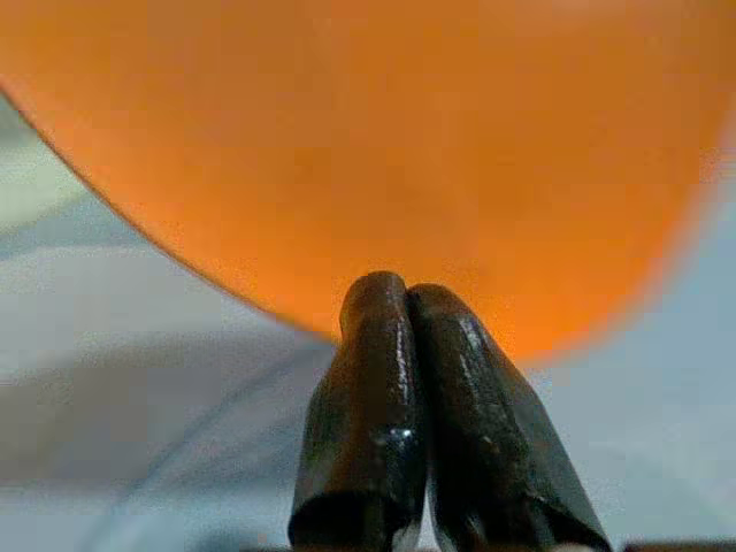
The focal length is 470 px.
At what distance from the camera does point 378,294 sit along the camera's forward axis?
8.1 centimetres

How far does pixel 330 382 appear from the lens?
0.218 ft

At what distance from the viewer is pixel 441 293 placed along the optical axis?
0.09m

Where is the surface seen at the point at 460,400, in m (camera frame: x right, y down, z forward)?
(0.012, 0.017, 0.060)

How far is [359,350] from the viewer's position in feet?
0.22

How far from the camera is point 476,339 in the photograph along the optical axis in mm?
69

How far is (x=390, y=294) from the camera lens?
8.1 centimetres

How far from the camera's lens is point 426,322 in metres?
0.07

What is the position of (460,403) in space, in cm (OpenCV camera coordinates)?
(1.2, 1.7, 6.0)

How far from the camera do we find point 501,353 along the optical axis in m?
0.07

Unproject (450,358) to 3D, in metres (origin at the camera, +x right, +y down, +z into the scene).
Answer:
(0.011, 0.012, 0.066)

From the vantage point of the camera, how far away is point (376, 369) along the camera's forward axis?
2.45 inches
